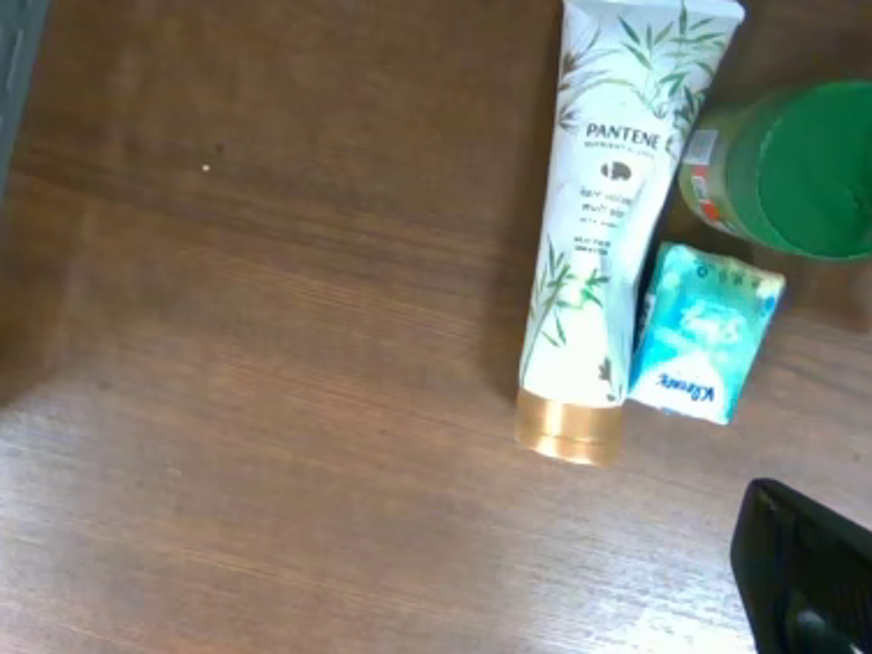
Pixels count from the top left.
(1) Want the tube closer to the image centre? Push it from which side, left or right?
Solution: right
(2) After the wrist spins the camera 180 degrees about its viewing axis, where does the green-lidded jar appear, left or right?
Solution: left
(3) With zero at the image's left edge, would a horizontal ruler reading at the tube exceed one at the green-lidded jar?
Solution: no
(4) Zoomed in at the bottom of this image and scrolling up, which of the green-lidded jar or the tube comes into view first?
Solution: the green-lidded jar
